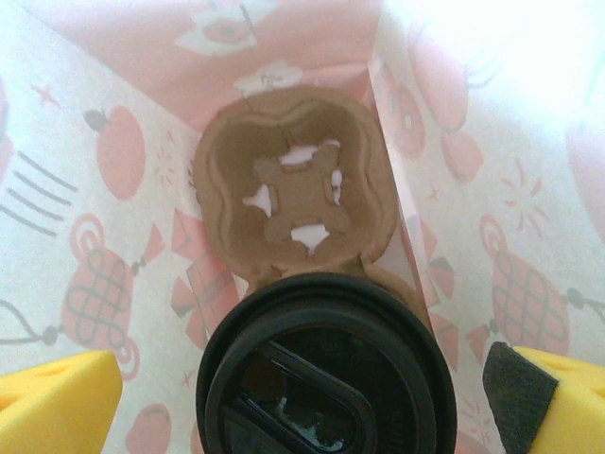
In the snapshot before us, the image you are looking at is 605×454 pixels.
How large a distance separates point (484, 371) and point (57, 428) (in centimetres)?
9.7

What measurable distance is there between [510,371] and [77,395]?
0.308 ft

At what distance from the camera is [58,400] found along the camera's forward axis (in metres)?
0.07

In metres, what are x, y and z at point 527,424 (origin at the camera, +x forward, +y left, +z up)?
(0.077, -0.048, -0.041)

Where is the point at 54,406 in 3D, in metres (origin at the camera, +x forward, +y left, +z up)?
(0.070, 0.046, -0.034)

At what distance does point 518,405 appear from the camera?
0.08 m

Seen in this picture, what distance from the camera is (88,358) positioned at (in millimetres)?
83

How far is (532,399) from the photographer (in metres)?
0.07

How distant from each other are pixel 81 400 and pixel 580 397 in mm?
96

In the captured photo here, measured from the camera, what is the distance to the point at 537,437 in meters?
0.07

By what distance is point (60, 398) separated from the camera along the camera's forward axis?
0.07 metres

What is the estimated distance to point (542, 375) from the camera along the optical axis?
0.238 ft

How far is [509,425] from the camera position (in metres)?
0.08

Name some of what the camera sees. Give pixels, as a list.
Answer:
- brown cardboard carrier [227, 181]
